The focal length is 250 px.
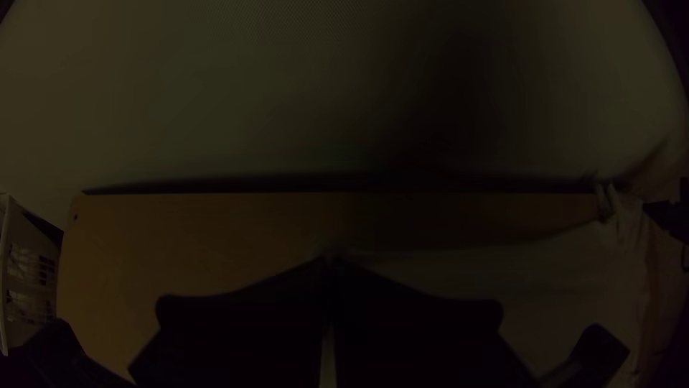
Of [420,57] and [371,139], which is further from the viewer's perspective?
[371,139]

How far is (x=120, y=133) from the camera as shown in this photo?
0.449 feet

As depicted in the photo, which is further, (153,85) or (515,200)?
(515,200)

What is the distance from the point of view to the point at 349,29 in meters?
0.102

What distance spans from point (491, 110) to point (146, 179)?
29.7 centimetres

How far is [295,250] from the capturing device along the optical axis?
167 millimetres

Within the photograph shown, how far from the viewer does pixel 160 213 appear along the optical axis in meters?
0.174

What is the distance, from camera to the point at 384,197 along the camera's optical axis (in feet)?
0.605

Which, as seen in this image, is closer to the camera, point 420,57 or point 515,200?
point 420,57

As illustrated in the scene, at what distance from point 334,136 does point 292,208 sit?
0.195 feet

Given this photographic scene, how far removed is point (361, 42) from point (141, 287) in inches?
8.97

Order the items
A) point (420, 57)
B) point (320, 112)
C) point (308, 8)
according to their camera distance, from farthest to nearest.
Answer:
point (320, 112) > point (420, 57) > point (308, 8)

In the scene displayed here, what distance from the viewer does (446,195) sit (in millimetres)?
186

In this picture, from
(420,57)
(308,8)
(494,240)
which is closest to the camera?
(308,8)

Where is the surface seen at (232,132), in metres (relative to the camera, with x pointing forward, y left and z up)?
(0.155, 0.065, 0.043)

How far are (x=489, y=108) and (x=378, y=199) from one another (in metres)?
0.108

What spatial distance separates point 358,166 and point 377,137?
0.033m

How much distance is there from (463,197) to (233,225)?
0.605ft

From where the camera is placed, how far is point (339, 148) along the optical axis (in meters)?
0.175

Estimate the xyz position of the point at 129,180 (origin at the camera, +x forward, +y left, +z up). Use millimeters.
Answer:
(189, 199, 16)

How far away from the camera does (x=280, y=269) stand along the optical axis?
16.1cm

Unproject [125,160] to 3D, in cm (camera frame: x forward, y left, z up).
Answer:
(16.4, 18.1, 3.2)

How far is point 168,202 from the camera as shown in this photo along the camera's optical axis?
0.586 ft
